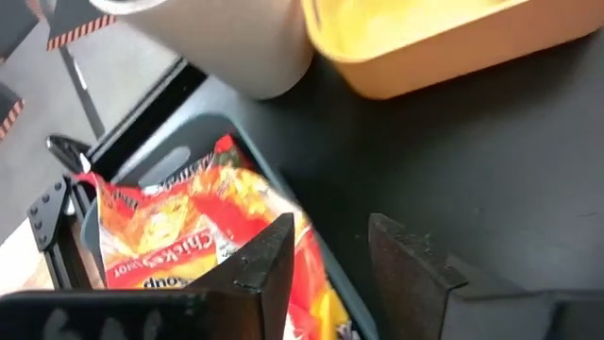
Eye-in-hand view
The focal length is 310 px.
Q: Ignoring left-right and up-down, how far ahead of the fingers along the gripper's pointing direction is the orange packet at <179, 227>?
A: 2.4 in
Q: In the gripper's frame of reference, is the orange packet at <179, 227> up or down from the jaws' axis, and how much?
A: Down: 1.4 in
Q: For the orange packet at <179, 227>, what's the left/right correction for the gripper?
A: Left: 3.3 in
